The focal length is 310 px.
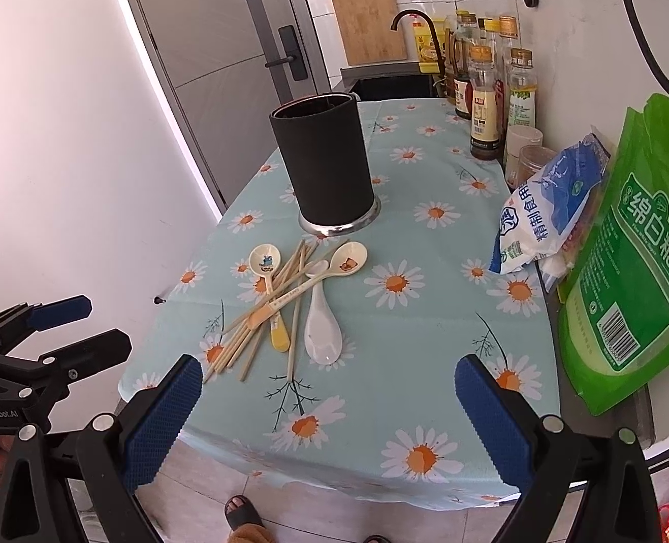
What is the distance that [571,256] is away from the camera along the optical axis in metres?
0.245

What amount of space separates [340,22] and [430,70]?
422mm

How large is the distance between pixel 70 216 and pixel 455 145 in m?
1.505

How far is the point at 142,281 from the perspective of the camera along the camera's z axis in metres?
1.480

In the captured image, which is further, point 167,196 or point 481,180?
point 167,196

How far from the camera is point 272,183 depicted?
22.22 inches

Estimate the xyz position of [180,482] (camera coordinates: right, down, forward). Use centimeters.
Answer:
(-65.0, 90.3, 98.5)

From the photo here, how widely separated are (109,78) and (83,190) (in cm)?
60.5

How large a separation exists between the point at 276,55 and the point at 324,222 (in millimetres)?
1240

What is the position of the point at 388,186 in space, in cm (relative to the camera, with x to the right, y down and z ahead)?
(8.5, -13.3, 47.2)

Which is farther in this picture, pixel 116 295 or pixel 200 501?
pixel 116 295

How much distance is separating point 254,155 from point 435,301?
62.85 inches

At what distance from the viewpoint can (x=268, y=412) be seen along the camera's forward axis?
25.8 centimetres

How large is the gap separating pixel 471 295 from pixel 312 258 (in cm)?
19.8

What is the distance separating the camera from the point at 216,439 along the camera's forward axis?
0.817 feet

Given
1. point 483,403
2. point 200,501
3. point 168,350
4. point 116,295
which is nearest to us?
point 483,403

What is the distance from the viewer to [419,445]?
0.212 meters

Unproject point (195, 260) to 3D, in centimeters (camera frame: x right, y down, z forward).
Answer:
(-21.4, -1.7, 44.7)

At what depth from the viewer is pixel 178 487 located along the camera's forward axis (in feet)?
3.165

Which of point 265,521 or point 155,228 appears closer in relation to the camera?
point 265,521

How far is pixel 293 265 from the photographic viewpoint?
15.11 inches

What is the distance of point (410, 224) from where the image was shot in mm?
397

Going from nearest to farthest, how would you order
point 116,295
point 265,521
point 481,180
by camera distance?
point 481,180 < point 265,521 < point 116,295
